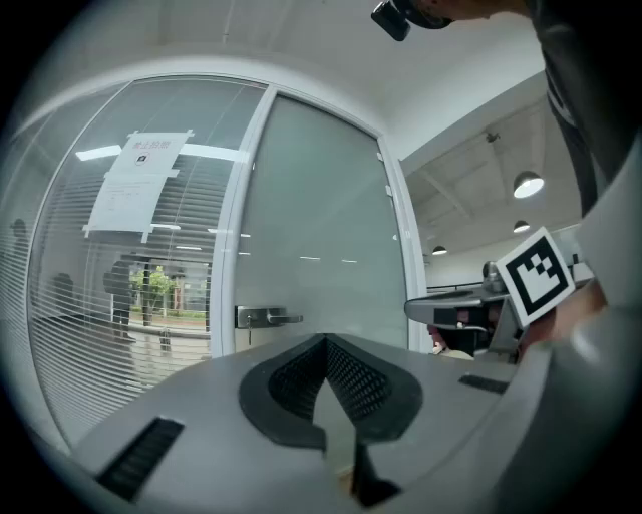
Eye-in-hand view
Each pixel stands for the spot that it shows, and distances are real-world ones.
Euclidean the spot at pixel 419,144–the spot at pixel 272,186 ... 1239 mm
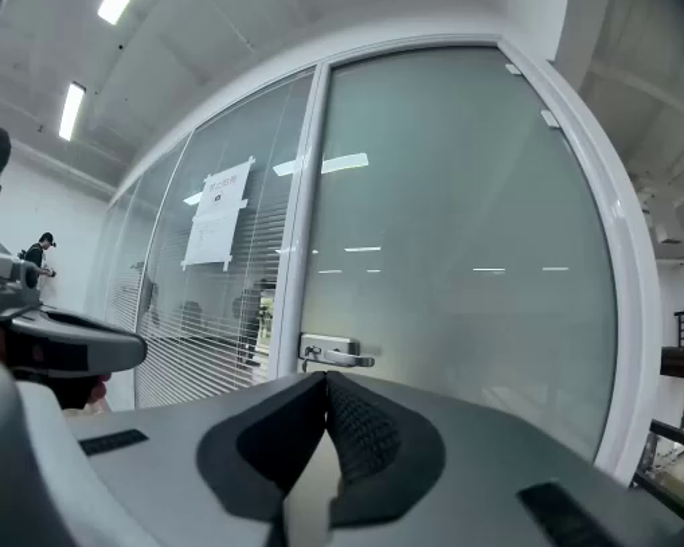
Euclidean the spot at pixel 198,315–the spot at pixel 436,120 ... 1108 mm
